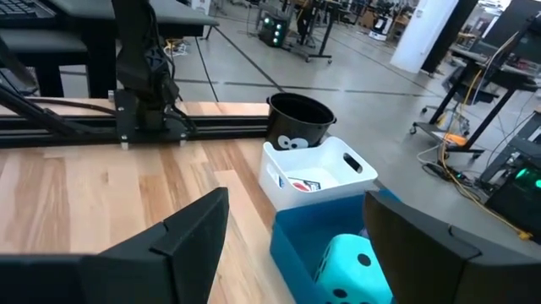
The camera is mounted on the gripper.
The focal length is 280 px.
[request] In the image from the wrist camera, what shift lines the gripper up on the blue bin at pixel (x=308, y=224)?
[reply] right by 50 mm, then down by 208 mm
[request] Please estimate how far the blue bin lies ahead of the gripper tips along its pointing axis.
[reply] 282 mm
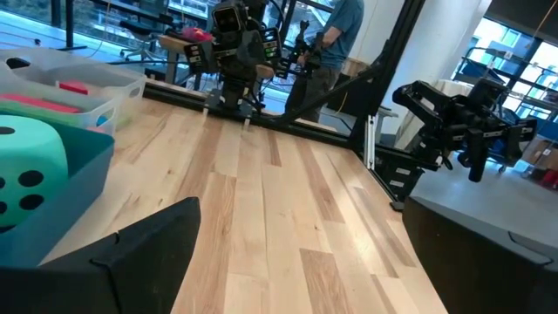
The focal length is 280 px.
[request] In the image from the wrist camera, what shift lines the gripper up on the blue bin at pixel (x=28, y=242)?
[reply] left by 200 mm, then down by 75 mm
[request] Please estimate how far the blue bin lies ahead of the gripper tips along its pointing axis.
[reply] 79 mm
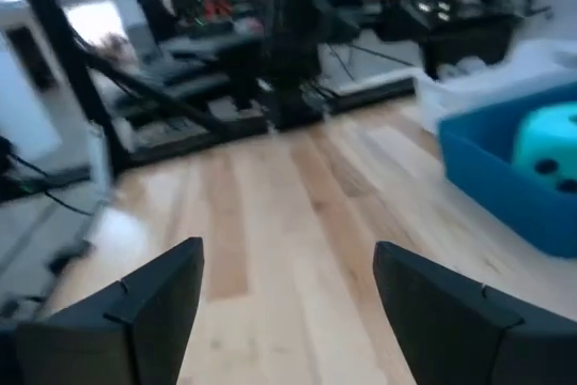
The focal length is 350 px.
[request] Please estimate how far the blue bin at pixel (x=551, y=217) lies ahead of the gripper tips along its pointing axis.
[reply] 147 mm
